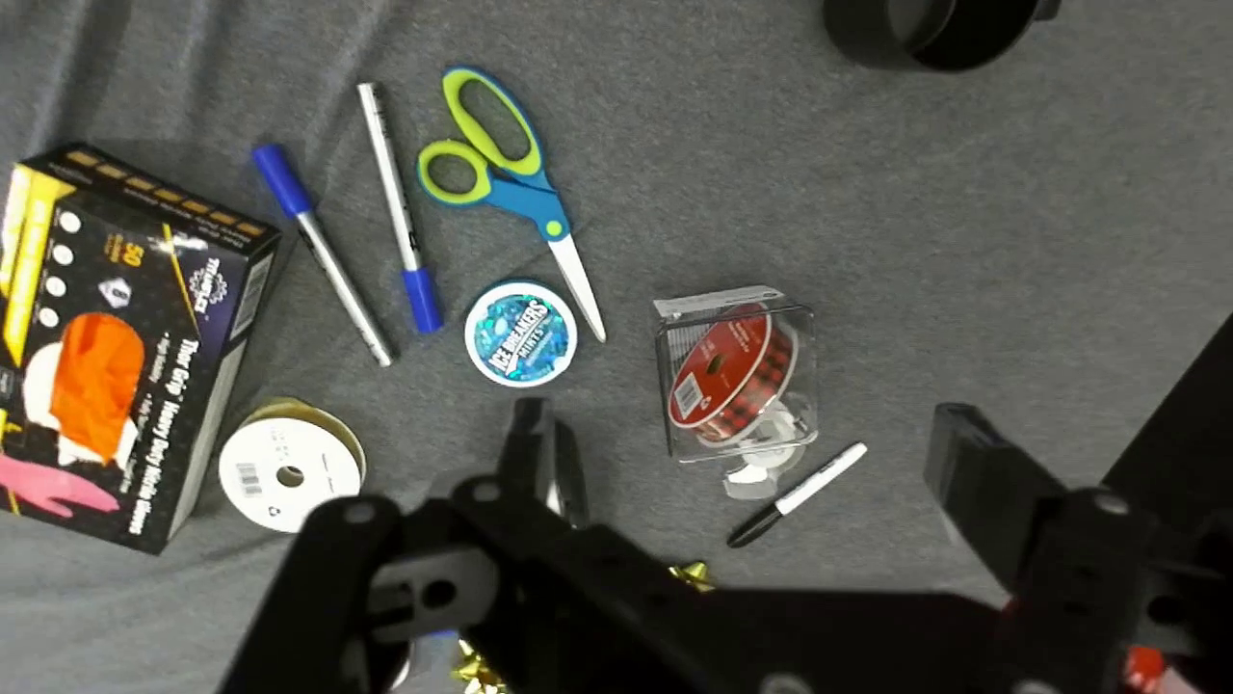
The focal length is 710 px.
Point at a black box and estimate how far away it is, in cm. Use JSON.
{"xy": [163, 269], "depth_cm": 42.3}
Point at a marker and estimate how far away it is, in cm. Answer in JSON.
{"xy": [818, 480], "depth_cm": 57.6}
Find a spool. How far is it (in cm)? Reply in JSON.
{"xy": [725, 372], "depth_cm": 45.1}
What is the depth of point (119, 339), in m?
0.436
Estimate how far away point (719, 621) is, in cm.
7.9
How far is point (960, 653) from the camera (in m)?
0.085
